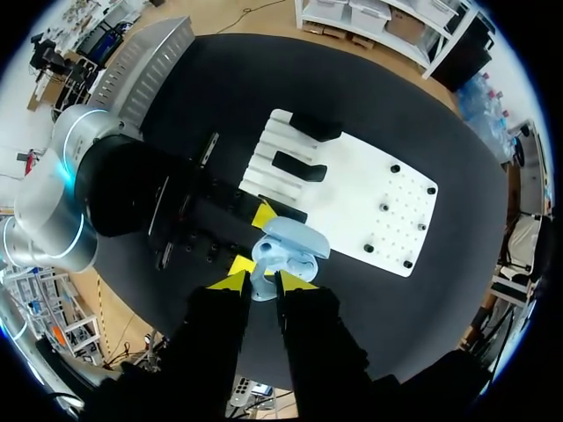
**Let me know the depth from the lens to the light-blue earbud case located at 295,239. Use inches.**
Roughly 4.6 in.

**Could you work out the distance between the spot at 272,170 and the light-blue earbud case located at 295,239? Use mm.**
Straight line: 151 mm.

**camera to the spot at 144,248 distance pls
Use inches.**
I'd say 11.2 in.

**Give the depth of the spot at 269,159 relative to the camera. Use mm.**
Looks like 251 mm.

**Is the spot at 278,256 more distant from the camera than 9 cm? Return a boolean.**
True

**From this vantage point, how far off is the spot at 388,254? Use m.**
0.223 m from the camera.

